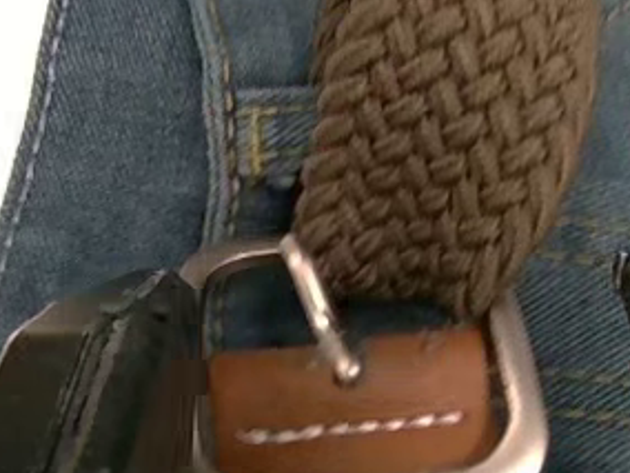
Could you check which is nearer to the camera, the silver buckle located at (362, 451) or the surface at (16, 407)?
The surface at (16, 407).
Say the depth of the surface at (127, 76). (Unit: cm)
11.9 cm.
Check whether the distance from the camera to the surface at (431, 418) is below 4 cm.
Nope.
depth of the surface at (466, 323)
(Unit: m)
0.098 m.
